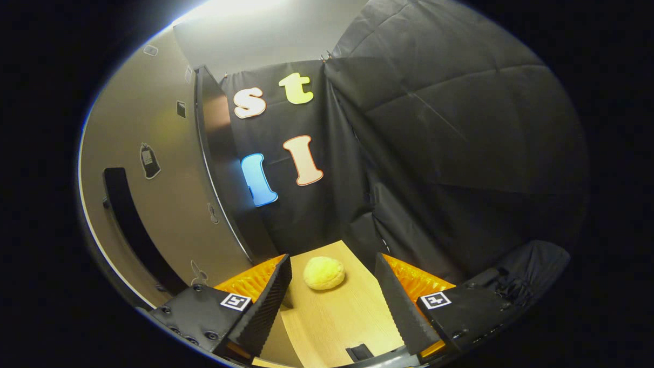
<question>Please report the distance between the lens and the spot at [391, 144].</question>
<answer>The estimated depth of the spot at [391, 144] from the camera is 0.724 m.</answer>
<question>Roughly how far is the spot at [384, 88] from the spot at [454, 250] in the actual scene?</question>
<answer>Measured in 3D, the distance from the spot at [384, 88] to the spot at [454, 250] is 0.862 m.</answer>
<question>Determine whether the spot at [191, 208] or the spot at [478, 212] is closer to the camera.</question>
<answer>Of the spot at [478, 212] and the spot at [191, 208], the one nearer the lens is the spot at [191, 208].</answer>
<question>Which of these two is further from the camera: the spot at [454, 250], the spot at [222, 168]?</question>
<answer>Between the spot at [222, 168] and the spot at [454, 250], the one that lies farther from the camera is the spot at [454, 250].</answer>
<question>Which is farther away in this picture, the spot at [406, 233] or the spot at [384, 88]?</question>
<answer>Of the pair the spot at [406, 233] and the spot at [384, 88], the one farther out is the spot at [406, 233].</answer>
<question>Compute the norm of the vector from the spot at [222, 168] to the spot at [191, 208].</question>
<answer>The real-world distance between the spot at [222, 168] and the spot at [191, 208] is approximately 0.207 m.</answer>
